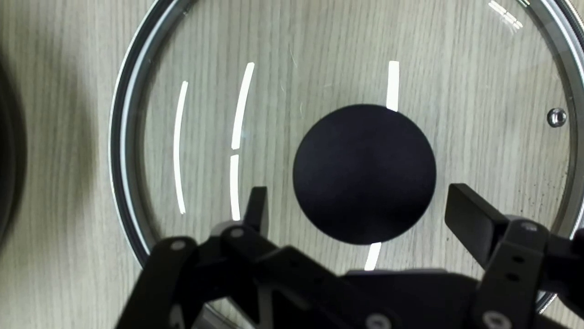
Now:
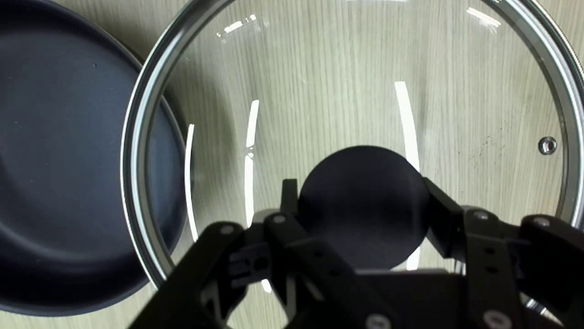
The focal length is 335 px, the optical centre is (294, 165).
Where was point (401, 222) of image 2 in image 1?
moved
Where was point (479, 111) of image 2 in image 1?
[488, 166]
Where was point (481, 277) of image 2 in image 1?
on the gripper
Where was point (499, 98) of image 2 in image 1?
[523, 150]
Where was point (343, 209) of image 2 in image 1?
moved
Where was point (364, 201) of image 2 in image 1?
moved
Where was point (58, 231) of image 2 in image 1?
out of view
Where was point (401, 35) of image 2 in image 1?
[371, 26]
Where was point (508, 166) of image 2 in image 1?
hidden
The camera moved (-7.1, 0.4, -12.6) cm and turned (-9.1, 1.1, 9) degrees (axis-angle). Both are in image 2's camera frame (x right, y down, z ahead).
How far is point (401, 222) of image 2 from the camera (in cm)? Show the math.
Same point in image 1: it moved, so can't triangulate
Depth by eye ≈ 14.3 cm
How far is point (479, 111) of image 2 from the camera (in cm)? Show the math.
Same point in image 1: (488, 166)
Lens distortion: small
Without the rotation = (488, 166) rotated by (9.1, -1.1, -9) degrees = (477, 83)
Parallax in y = 83 − 111 = -28 px
Pixels from centre = 83 − 165 = -82 px
Depth = (focal length × move down − pixels from centre × move ahead) / parallax = (335 × 0.4 − (-82) × (-12.6)) / (-28) = (134 − 1033.2) / (-28) = -899.2 / (-28) = 32.1 cm
